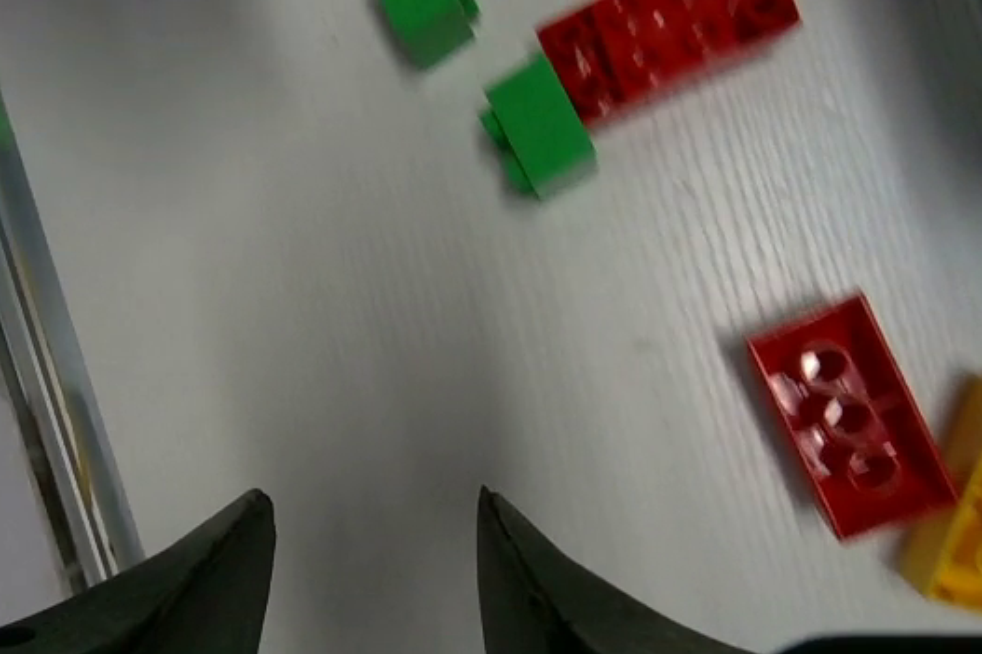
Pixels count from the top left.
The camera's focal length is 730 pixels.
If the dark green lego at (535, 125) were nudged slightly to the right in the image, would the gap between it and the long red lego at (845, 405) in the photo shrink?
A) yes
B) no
A)
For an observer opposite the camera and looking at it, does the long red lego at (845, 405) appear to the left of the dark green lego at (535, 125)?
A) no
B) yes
B)
